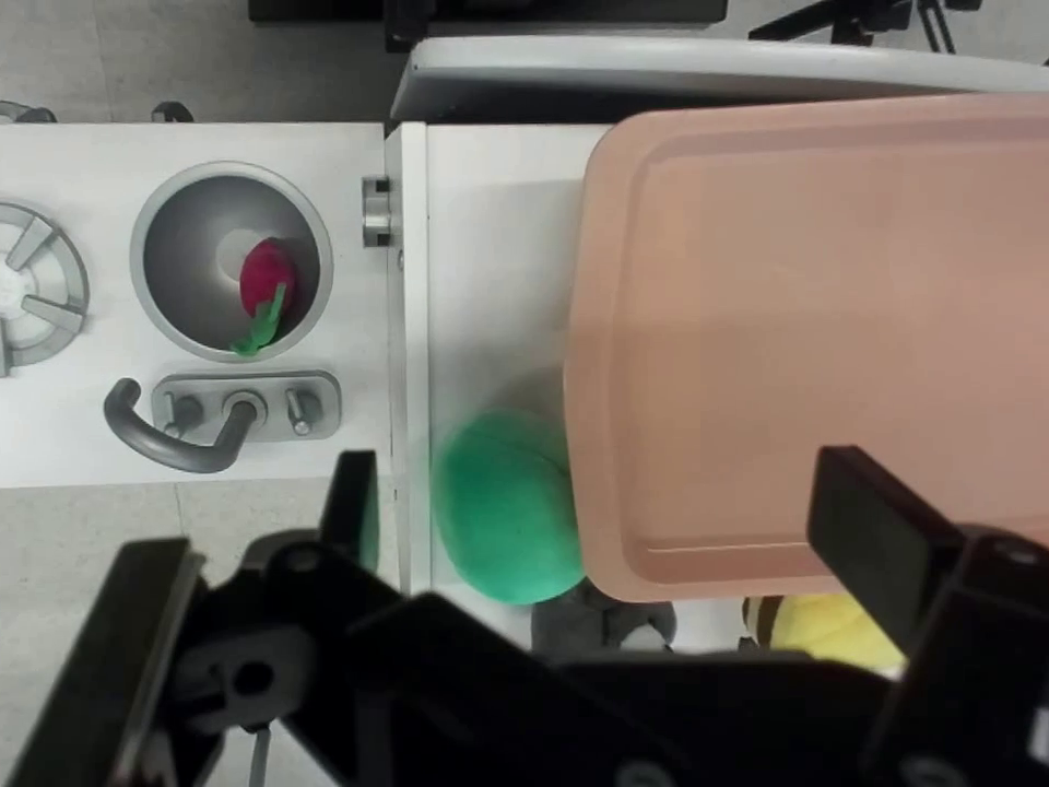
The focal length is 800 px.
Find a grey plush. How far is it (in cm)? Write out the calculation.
Position in the image: (577, 622)
Edges: (532, 621), (673, 611)
Size in the image = √((673 − 532)² + (621 − 611)²) = 141 px
Real size ≈ 5.7 cm
Depth = focal length × real size / size in the image = 800 × 5.7 / 141 = 32.3 cm
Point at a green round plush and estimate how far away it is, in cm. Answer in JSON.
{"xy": [506, 508], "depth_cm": 26.0}
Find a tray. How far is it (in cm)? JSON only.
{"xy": [883, 329], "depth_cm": 24.7}
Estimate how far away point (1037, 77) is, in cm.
24.8
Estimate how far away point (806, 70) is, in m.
0.234
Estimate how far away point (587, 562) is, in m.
0.250
